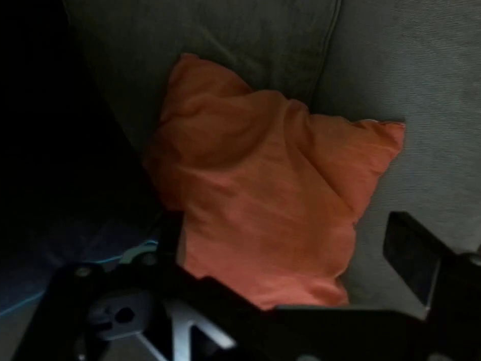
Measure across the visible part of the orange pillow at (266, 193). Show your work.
Real size: about 33.7 cm
Edges: (147, 154), (355, 223)
Size in pixels = sqrt((355 - 147)^2 + (223 - 154)^2) = 219 px
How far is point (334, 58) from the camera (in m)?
0.672
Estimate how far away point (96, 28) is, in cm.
57.7
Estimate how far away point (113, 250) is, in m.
0.446
